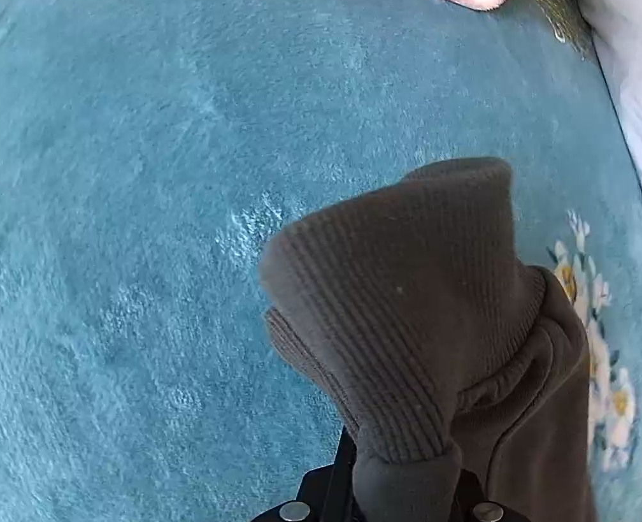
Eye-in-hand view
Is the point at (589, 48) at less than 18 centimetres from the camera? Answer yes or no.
No
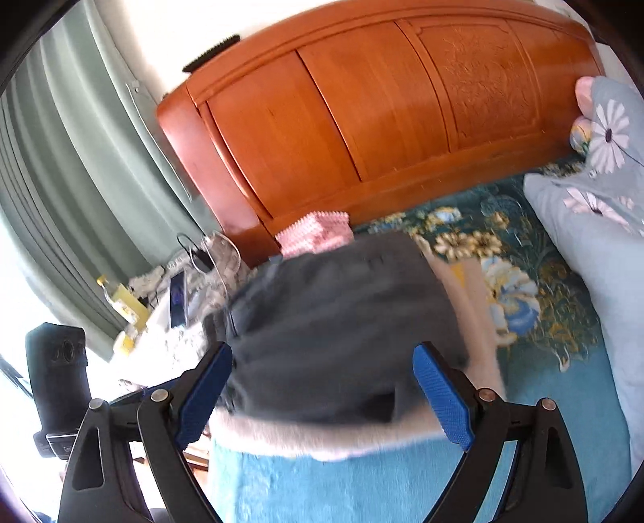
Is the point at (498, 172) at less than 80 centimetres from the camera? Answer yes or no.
Yes
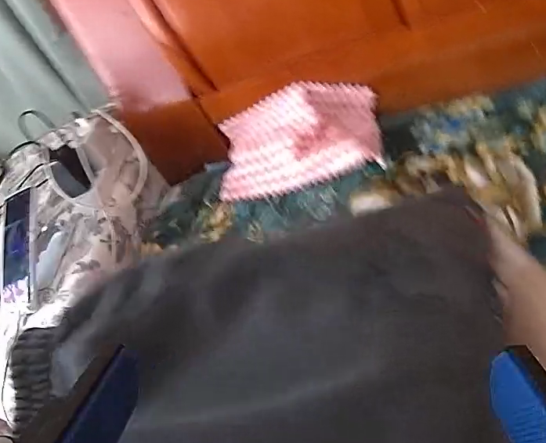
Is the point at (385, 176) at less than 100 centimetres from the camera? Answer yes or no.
Yes
